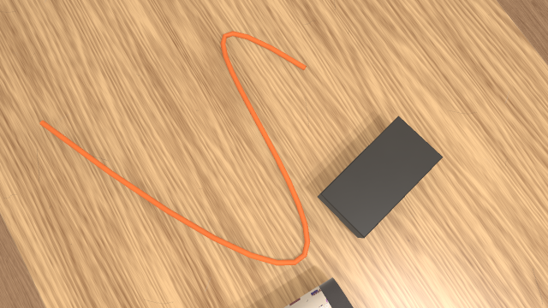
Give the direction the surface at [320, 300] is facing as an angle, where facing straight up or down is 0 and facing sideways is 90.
52°
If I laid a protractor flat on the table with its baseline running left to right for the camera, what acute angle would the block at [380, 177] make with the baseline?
44°
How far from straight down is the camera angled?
11°
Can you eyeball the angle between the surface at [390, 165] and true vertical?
90°
